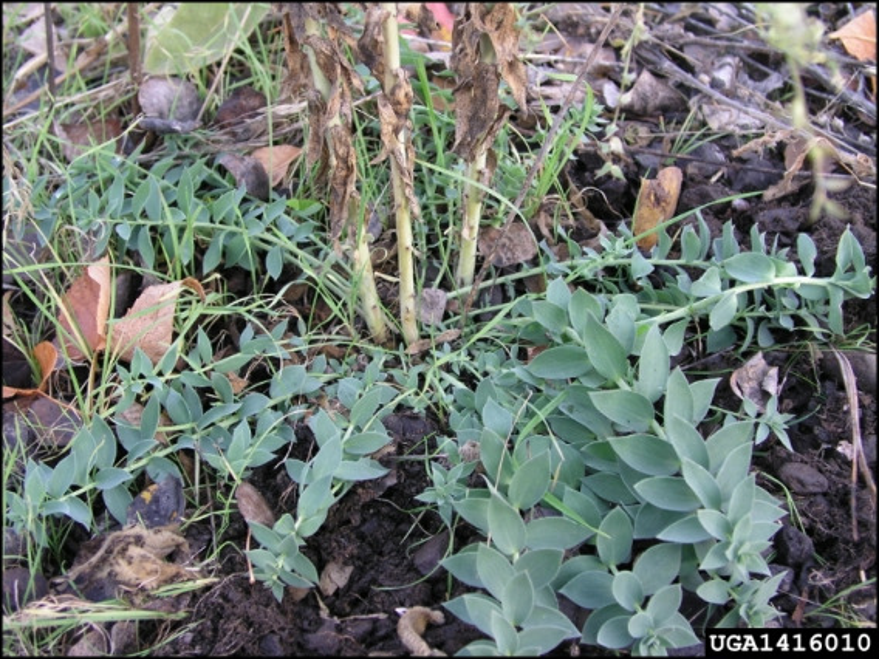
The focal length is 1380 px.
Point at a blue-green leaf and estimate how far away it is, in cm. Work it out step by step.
Position in the image: (653, 365)
Opposite edges: (650, 401), (656, 325)
Size in pixels = sqrt((656 - 650)^2 + (401 - 325)^2) = 76 px
Real size ≈ 3.2 cm
Distance from the camera = focal length * real size / size in pixels = 1380 * 3.2 / 76 = 58.1 cm
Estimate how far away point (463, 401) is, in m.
0.627
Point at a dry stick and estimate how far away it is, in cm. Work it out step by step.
Position in the image: (734, 104)
Opposite edges: (639, 53), (855, 155)
Size in pixels = sqrt((855 - 639)^2 + (155 - 53)^2) = 239 px
Real size ≈ 13.5 cm
Distance from the camera = focal length * real size / size in pixels = 1380 * 13.5 / 239 = 77.9 cm
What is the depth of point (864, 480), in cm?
60.5
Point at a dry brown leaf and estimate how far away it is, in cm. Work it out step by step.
Position in the image: (85, 311)
Opposite edges: (75, 359), (101, 259)
Size in pixels = sqrt((101 - 75)^2 + (359 - 259)^2) = 103 px
Real size ≈ 5.1 cm
Distance from the camera = focal length * real size / size in pixels = 1380 * 5.1 / 103 = 68.3 cm
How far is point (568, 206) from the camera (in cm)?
70.3
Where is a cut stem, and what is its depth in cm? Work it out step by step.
Position in the image: (355, 214)
Opposite edges: (308, 19), (379, 341)
Size in pixels = sqrt((379 - 308)^2 + (341 - 19)^2) = 330 px
Real size ≈ 15.6 cm
Distance from the camera = focal length * real size / size in pixels = 1380 * 15.6 / 330 = 65.2 cm
